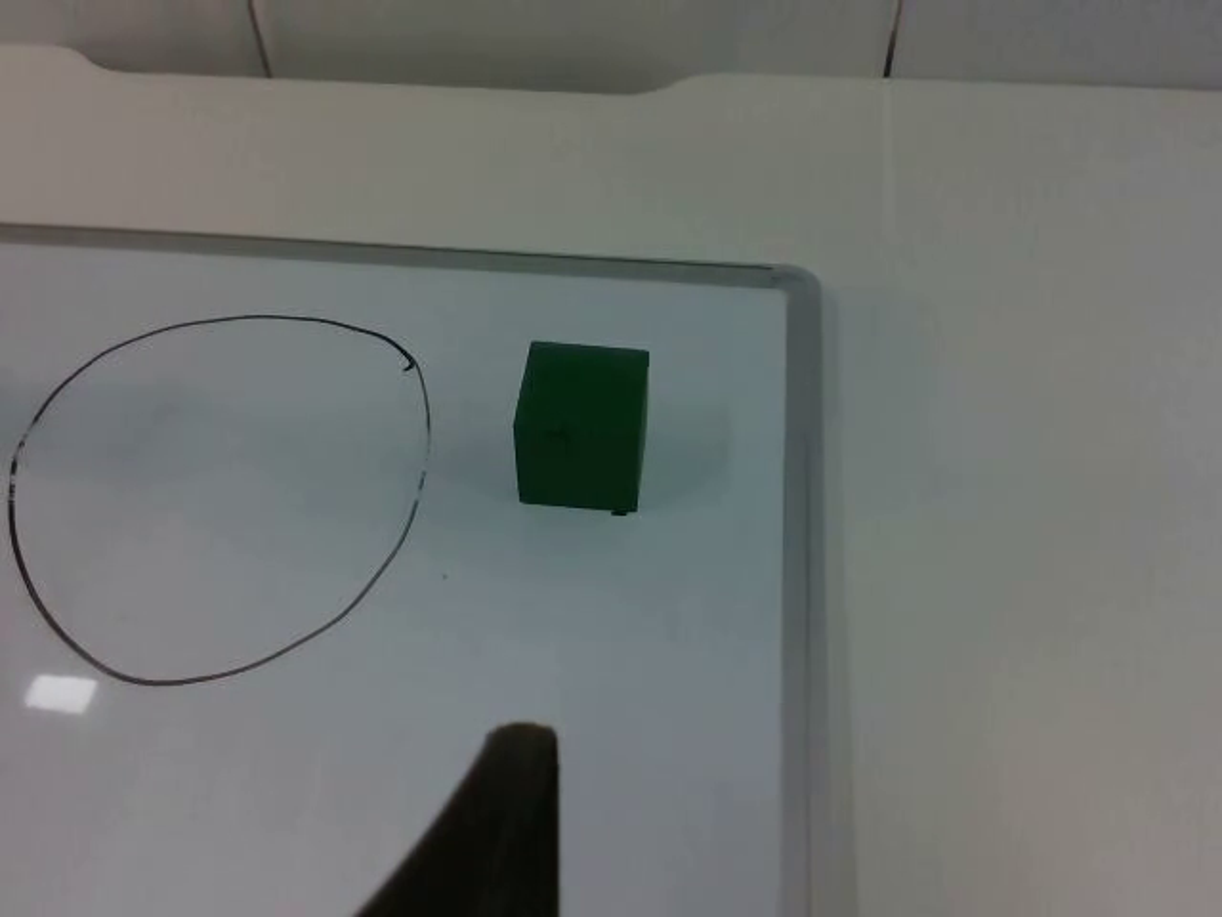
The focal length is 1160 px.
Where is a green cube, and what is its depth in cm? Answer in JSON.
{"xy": [585, 425], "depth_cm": 44.8}
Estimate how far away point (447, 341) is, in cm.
55.8
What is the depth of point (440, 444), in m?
0.512
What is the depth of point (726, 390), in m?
0.534
